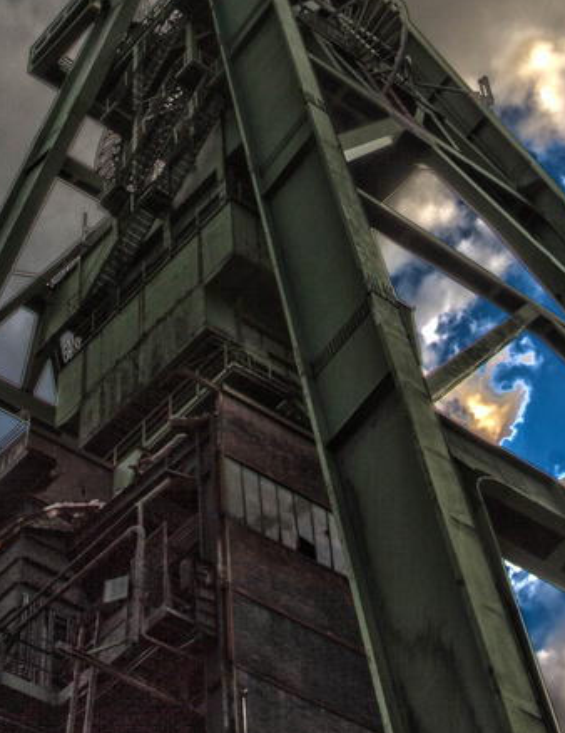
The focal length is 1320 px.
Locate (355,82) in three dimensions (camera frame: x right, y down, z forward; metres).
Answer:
(0.82, -3.22, 14.88)

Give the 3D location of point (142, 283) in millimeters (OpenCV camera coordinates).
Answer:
(-2632, -1580, 24774)

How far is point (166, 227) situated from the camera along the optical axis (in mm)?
24918

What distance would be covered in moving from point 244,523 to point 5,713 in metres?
4.01

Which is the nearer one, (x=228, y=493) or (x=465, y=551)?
(x=465, y=551)

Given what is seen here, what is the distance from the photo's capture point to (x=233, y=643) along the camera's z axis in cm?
1658

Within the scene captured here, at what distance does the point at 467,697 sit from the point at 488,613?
494mm

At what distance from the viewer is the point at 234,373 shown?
68.0 feet

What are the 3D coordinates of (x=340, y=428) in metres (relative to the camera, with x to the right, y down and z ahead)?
(0.38, 0.41, 8.85)

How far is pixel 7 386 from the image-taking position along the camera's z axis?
80.2ft

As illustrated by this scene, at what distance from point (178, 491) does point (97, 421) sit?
15.2 ft

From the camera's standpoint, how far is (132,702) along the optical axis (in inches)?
673

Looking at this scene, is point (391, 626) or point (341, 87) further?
point (341, 87)

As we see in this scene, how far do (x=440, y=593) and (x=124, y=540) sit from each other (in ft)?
38.5

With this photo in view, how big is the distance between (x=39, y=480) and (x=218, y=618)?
6.26 metres

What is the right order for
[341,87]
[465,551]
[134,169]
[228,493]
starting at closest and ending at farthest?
[465,551] < [341,87] < [228,493] < [134,169]

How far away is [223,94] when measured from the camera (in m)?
25.7

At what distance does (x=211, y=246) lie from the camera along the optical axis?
900 inches

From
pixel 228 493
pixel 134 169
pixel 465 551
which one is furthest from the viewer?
pixel 134 169

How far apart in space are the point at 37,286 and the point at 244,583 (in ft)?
38.0

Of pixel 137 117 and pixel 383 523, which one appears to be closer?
pixel 383 523

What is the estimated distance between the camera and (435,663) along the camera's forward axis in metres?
7.43

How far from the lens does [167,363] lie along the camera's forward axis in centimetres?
2207
